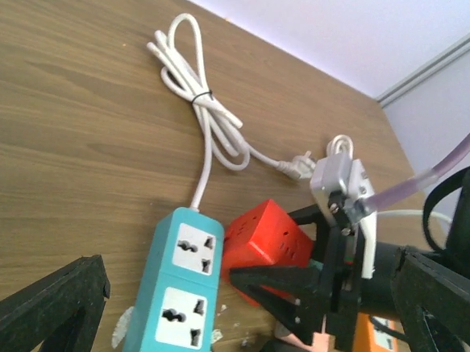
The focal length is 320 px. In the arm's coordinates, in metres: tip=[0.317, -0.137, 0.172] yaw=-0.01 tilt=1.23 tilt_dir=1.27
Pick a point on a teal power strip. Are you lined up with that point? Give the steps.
Teal power strip: at (172, 320)
Where the gripper would land, going straight down: (85, 347)
Gap right in the picture: about 0.042 m
Gap up in the picture: about 0.016 m
Picture right, in the arm's axes = (cos(yaw), sin(yaw)) = (cos(-0.01), sin(-0.01)) = (1.000, -0.010)
Picture up, in the arm's axes = (-sin(yaw), cos(yaw)) = (0.010, 1.000)
Move = gap right * picture right + gap up * picture up = 0.042 * (1.000, -0.010) + 0.016 * (0.010, 1.000) = (0.042, 0.016) m
Target = tip + move = (0.317, -0.137) + (0.042, 0.016) = (0.359, -0.121) m
Length of the move = sqrt(0.042^2 + 0.016^2) = 0.045 m
Lined up (within 0.02 m)? 0.045 >= 0.02, so no
